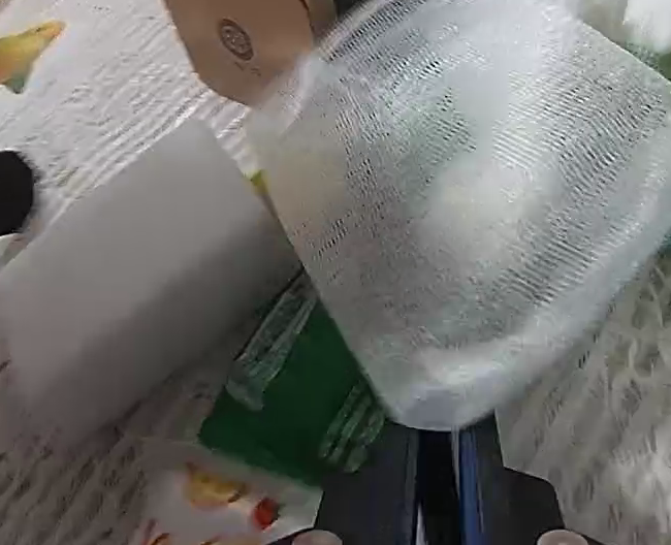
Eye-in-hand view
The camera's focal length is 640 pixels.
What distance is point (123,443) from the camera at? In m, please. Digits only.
0.162
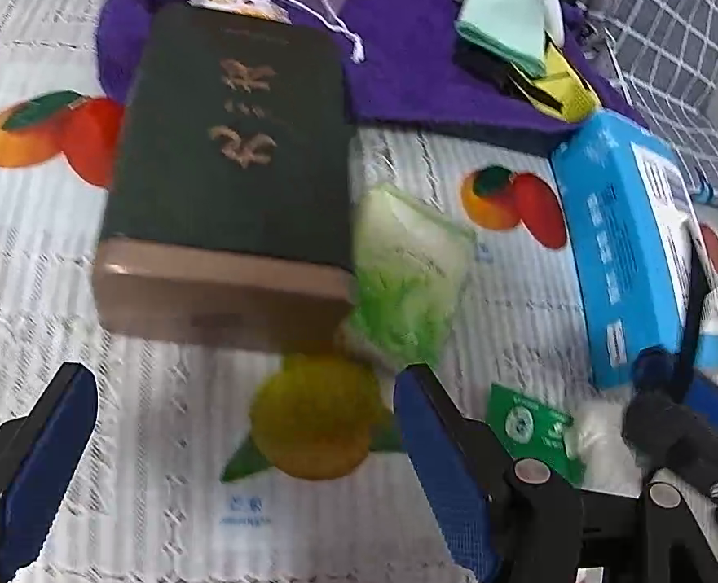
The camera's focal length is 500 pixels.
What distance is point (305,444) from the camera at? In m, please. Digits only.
0.187
